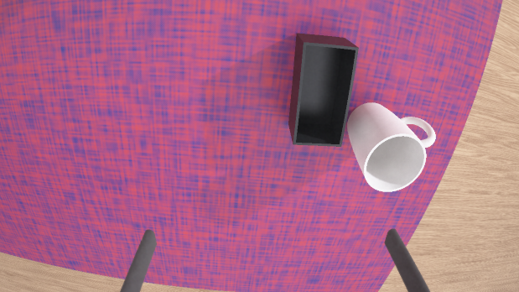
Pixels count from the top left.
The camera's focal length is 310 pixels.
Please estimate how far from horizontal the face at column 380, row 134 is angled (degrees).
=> ~90°.
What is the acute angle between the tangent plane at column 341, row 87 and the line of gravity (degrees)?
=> ~0°.
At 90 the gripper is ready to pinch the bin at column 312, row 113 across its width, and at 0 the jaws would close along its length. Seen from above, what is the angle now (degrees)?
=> ~88°.
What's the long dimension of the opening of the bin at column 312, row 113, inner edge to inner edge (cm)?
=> ~12 cm.
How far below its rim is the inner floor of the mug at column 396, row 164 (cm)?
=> ~10 cm.
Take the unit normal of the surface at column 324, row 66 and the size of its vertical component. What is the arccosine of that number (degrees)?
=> ~0°.
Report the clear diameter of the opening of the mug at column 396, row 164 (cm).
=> ~7 cm.
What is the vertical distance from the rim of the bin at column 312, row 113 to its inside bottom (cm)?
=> ~5 cm.
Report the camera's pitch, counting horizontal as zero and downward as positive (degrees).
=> ~60°.
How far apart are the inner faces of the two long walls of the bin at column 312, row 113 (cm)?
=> ~5 cm.
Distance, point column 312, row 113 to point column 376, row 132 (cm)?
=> ~10 cm.
